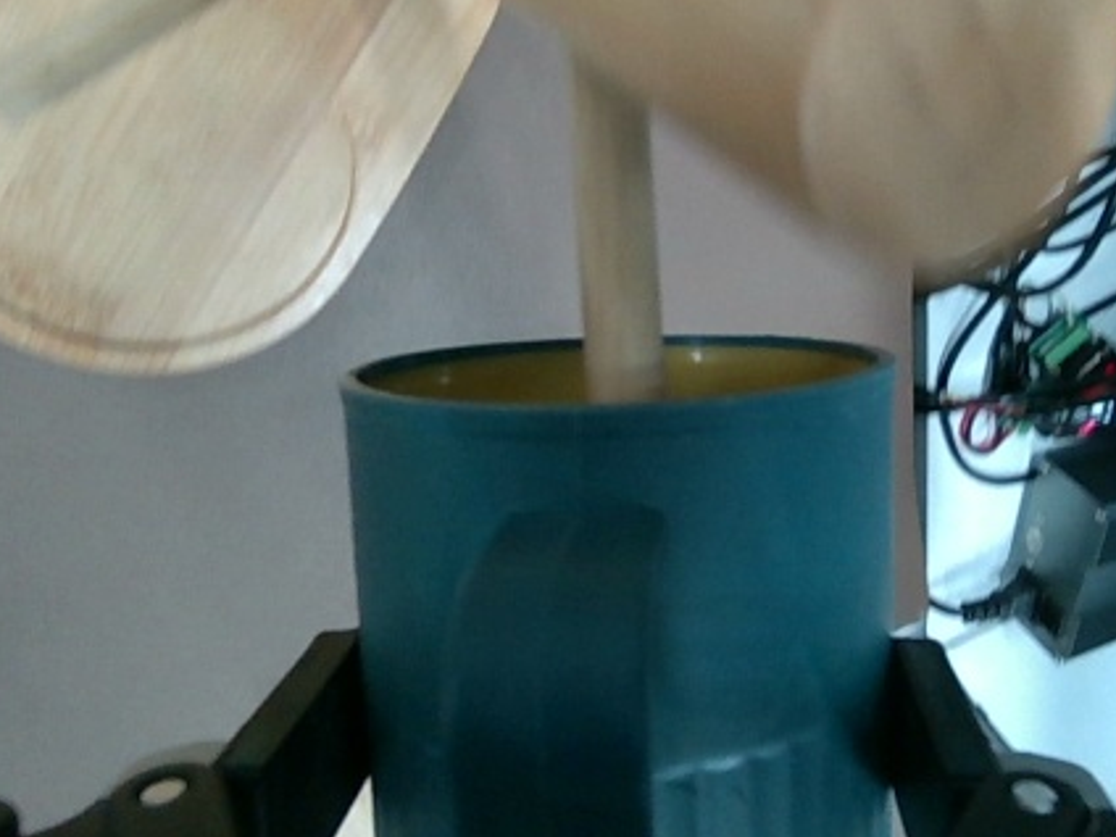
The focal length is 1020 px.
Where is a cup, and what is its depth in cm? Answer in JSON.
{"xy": [622, 606], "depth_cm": 9.8}
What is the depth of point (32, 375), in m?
0.327
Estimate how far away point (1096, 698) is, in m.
0.763
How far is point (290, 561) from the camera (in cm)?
40.1
